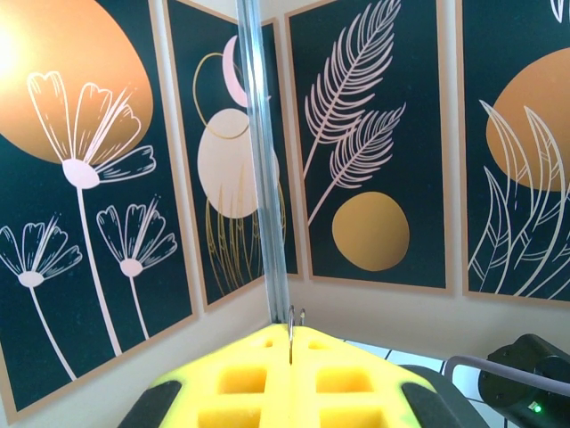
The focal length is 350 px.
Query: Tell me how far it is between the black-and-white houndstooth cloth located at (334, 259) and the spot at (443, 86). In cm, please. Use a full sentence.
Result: There isn't a black-and-white houndstooth cloth in this view.
